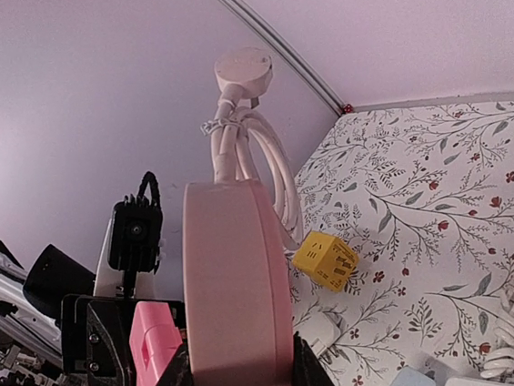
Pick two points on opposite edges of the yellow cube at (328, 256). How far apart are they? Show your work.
Actual size ≈ 6.3 cm
Edges: (313, 280), (339, 239)
Size in the image = √((339 - 313)² + (280 - 239)²) = 49 px
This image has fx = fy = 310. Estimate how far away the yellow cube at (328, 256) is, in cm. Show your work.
Distance = focal length × actual size / size in the image = 310 × 6.3 / 49 = 39.9 cm
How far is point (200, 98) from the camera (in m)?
0.706
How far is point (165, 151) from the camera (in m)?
0.701
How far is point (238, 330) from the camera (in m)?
0.074
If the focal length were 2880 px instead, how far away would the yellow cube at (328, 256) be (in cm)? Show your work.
Distance = focal length × actual size / size in the image = 2880 × 6.3 / 49 = 370.3 cm
